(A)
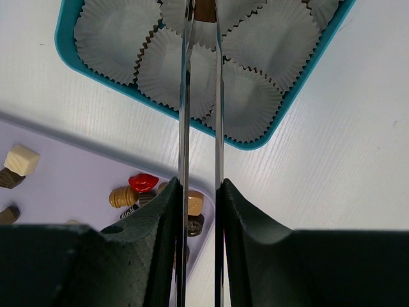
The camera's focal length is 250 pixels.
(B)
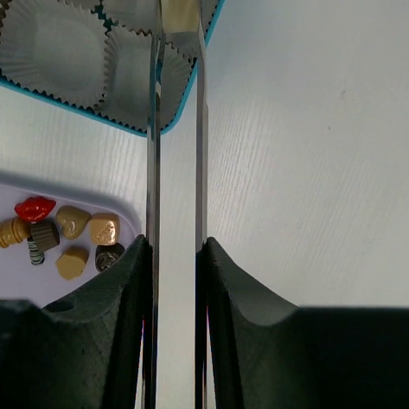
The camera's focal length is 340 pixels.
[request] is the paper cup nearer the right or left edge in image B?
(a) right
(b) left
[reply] b
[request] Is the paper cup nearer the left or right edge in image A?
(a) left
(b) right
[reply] a
